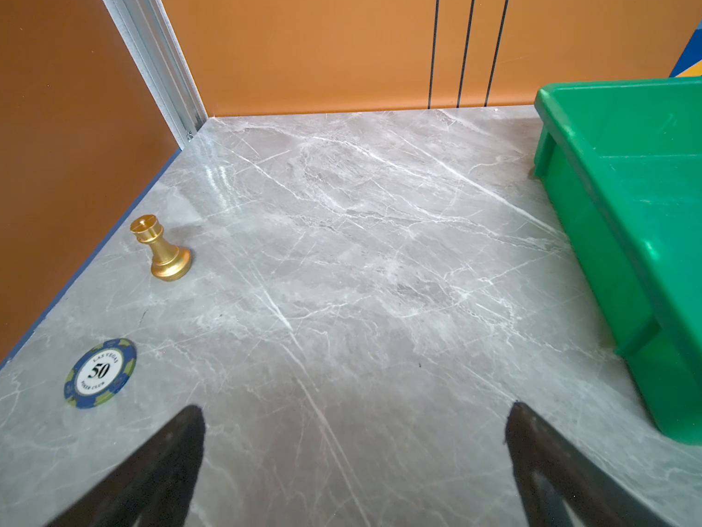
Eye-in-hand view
Q1. what's the forward distance to the blue poker chip @ <99, 373> from the fingertips along the gripper's axis
a: 0.076 meters b: 0.126 meters c: 0.209 meters d: 0.346 meters
A1. a

Q2. Is the blue poker chip @ <99, 373> sitting left or right of the fingertips?
a: left b: right
A2. a

